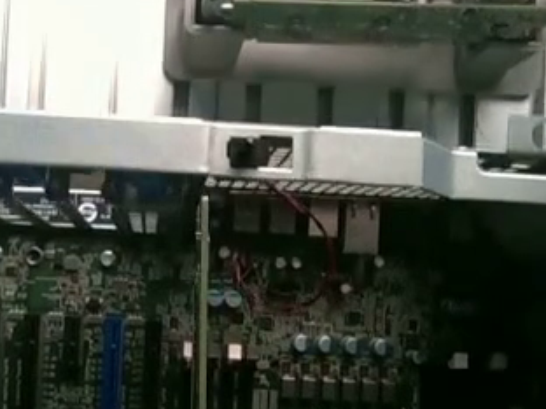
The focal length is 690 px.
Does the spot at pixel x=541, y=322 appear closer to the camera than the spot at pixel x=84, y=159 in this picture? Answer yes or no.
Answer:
no
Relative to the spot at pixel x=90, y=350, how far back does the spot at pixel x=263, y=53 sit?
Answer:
0.055m
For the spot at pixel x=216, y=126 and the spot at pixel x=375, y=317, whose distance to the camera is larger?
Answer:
the spot at pixel x=375, y=317
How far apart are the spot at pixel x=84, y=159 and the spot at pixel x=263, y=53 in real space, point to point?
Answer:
0.208m
